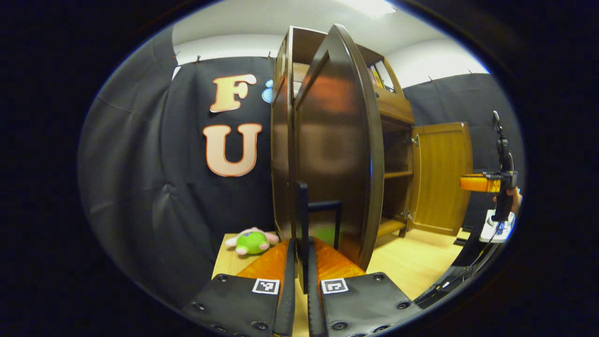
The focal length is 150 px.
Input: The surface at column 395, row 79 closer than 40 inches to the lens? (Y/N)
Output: Y
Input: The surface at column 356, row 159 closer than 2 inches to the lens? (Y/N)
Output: N
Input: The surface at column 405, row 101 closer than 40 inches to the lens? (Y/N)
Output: Y
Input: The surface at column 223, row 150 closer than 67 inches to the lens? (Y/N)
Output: Y
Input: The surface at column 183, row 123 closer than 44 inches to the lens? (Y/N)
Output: Y
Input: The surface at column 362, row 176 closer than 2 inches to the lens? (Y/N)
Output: N
